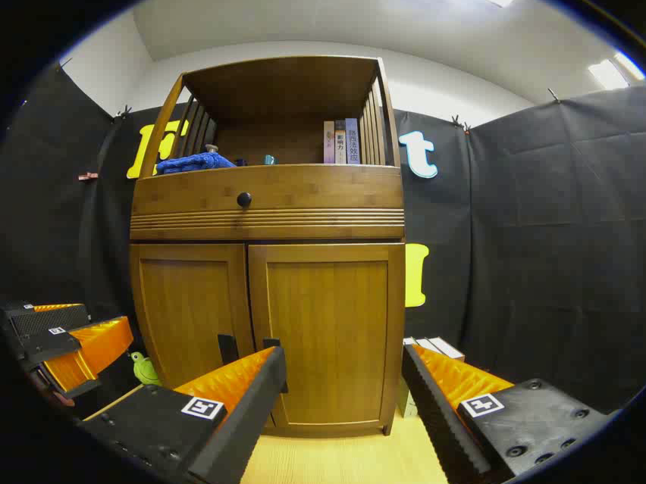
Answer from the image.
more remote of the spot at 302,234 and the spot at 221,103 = spot at 221,103
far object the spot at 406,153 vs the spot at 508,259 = spot at 406,153
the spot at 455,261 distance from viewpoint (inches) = 41.2
